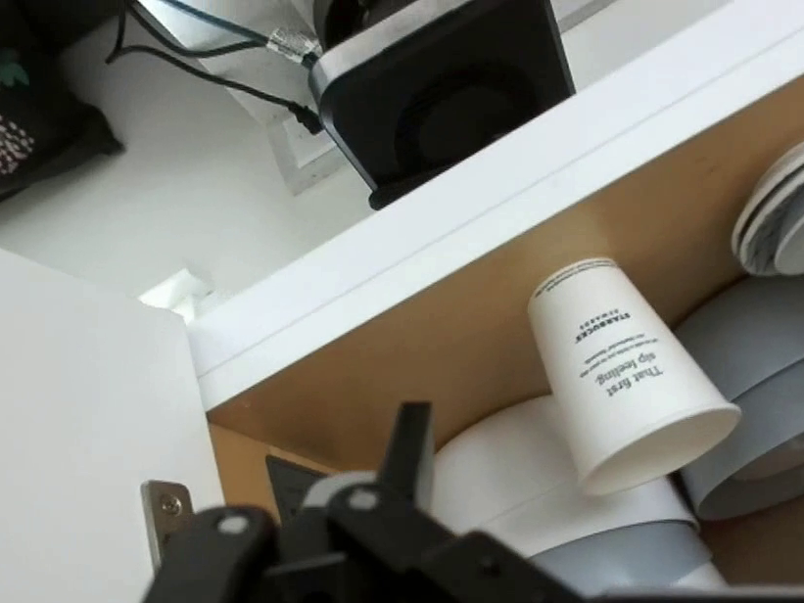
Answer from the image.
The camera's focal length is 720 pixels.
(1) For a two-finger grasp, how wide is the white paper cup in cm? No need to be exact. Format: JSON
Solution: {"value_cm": 6}
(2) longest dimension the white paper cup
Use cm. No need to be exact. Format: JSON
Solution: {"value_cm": 11}
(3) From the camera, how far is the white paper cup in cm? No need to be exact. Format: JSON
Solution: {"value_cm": 32}
